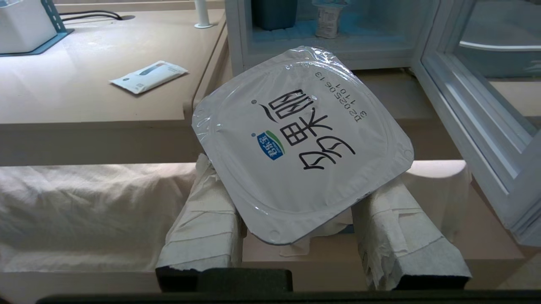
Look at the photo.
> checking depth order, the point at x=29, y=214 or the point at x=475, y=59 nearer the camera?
the point at x=475, y=59
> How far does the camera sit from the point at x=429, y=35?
approximately 46 centimeters
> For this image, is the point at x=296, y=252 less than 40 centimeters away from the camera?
no
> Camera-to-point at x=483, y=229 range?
approximately 85 centimeters
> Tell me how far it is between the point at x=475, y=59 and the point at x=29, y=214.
approximately 111 centimeters
